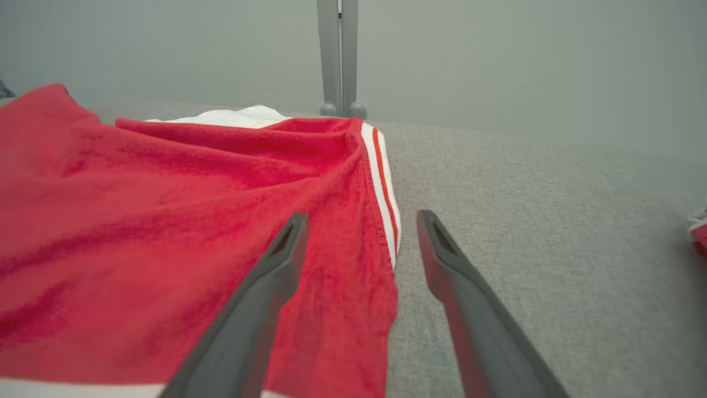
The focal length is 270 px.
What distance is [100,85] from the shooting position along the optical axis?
68.1 centimetres

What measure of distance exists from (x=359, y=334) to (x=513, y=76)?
0.580m

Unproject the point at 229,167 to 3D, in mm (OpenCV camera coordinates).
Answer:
(-85, -22, 190)

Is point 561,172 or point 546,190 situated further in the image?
point 561,172

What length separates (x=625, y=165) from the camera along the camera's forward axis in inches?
9.59

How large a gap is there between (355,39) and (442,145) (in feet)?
1.221

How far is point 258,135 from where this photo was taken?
199mm

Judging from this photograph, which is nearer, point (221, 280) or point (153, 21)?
point (221, 280)

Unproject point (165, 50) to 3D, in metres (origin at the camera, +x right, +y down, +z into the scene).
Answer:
(-0.414, -0.331, 0.591)

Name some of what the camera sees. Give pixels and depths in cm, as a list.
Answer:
- plain pale wall (525, 56): 48.3 cm
- grey metal post (333, 56): 54.2 cm

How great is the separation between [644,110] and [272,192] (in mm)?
723

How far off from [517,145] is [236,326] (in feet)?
0.954

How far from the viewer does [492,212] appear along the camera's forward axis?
0.187 metres

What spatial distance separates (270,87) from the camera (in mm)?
608

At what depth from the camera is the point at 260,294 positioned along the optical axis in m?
0.072

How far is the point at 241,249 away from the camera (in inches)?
5.10

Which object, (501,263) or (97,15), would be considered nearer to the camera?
(501,263)

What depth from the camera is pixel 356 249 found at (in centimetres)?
13.3
